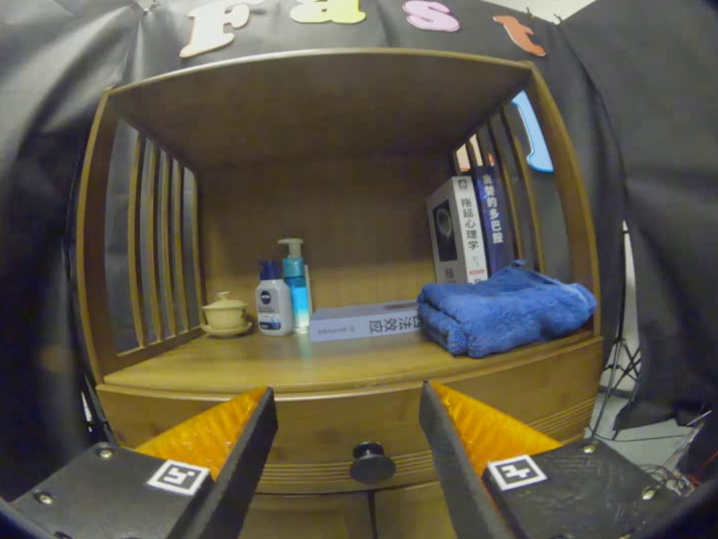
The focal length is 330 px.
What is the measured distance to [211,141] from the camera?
1.555ft

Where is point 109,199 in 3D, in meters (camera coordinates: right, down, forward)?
(-0.601, -0.189, 0.611)

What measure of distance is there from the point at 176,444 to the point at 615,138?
4.441 feet

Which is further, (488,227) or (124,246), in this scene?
(124,246)

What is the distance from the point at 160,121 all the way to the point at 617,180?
1254 mm

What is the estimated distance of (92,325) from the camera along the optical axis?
0.814ft

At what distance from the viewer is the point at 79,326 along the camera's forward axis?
52.3cm

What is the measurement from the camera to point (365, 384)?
0.265 m

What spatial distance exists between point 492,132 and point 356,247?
34.4cm

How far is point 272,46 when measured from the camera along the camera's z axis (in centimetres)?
69.7

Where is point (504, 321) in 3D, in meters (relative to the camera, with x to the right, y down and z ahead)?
(0.133, 0.056, 0.280)

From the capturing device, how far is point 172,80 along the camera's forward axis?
0.285 m

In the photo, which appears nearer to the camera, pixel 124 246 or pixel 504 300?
pixel 504 300

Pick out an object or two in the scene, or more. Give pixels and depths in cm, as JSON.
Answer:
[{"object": "drawer knob", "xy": [372, 464], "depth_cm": 20.5}]

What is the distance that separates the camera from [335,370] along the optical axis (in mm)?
305

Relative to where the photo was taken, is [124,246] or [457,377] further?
[124,246]

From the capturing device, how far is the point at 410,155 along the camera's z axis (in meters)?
0.644

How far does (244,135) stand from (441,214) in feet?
1.205
